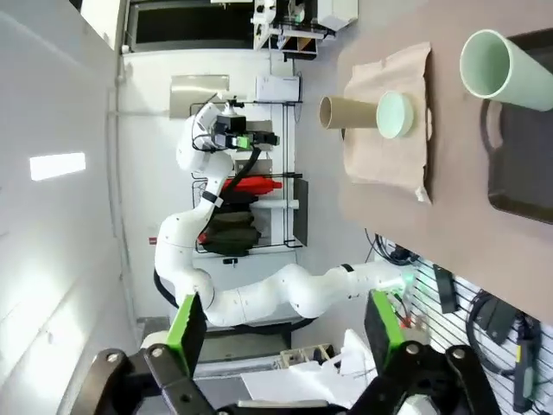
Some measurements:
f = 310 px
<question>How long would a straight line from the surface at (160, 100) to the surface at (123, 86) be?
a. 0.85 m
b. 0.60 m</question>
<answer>b. 0.60 m</answer>
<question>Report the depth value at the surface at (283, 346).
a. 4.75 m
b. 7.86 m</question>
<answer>a. 4.75 m</answer>
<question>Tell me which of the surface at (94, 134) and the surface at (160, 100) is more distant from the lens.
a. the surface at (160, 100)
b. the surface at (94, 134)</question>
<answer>a. the surface at (160, 100)</answer>
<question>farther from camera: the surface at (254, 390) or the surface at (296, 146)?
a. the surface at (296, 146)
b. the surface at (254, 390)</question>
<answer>a. the surface at (296, 146)</answer>
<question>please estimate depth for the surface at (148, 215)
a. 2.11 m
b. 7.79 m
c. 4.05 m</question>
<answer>c. 4.05 m</answer>
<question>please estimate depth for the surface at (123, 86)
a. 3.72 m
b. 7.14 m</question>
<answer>a. 3.72 m</answer>
